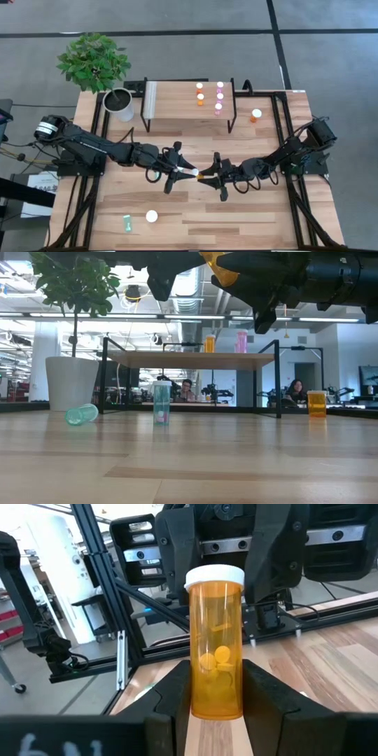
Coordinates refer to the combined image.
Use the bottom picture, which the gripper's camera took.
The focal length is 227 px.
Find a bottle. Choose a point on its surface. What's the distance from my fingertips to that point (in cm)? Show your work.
Where the fingertips would meet: at (213, 670), depth ≈ 10.9 cm
Bottle: at (214, 650), depth ≈ 9.3 cm
Ahead = object depth - fingertip depth = 9.3 - 10.9 = -1.6 cm
Right of the fingertips ≈ -0.1 cm
Down from the fingertips ≈ -1.1 cm
Distance = √(ahead² + right² + down²) = √((-1.6)² + (-0.1)² + (-1.1)²) = 1.9 cm
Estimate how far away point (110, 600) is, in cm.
56.0
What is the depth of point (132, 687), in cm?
51.7
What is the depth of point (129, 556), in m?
0.19
